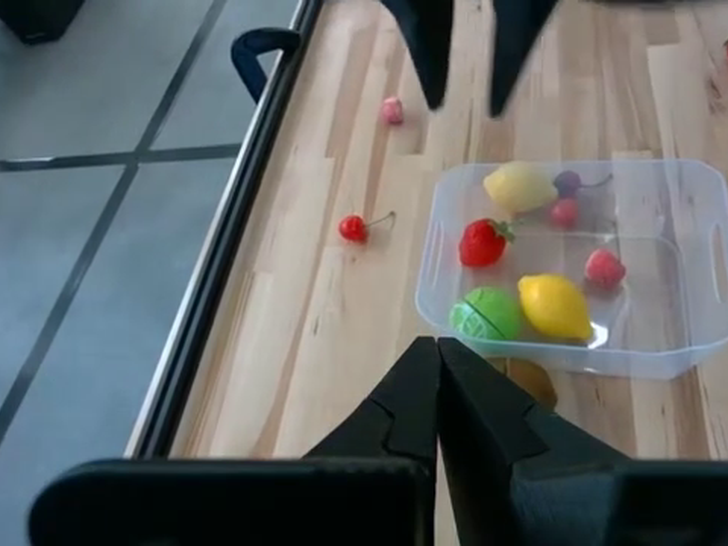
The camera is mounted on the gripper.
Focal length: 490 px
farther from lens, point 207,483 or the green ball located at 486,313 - the green ball located at 486,313
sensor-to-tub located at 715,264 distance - 14in
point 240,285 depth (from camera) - 19in
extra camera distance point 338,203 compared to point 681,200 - 4in
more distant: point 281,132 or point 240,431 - point 281,132
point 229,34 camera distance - 94in
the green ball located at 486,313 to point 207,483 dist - 13in
